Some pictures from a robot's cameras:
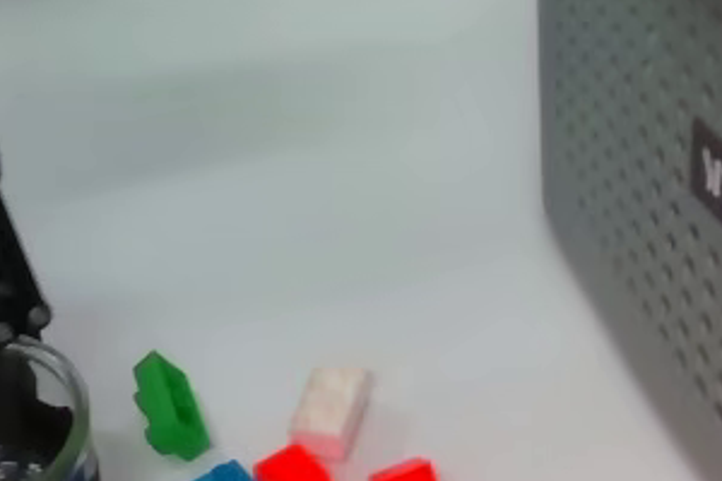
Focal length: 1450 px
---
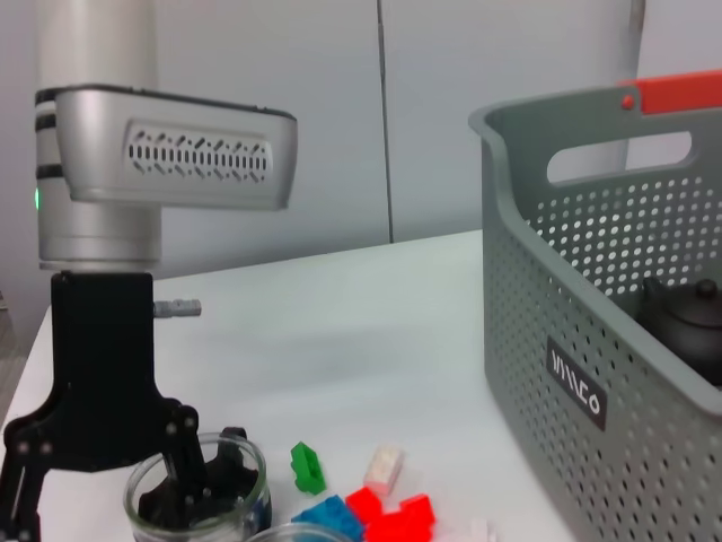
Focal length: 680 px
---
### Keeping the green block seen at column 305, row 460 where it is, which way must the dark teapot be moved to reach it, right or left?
left

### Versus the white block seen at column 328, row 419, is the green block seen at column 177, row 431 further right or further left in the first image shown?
left

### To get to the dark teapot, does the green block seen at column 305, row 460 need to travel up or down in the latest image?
up

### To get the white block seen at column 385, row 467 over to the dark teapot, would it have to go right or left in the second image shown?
right

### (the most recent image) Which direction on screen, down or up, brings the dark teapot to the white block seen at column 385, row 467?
down

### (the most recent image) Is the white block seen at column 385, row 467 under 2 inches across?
yes

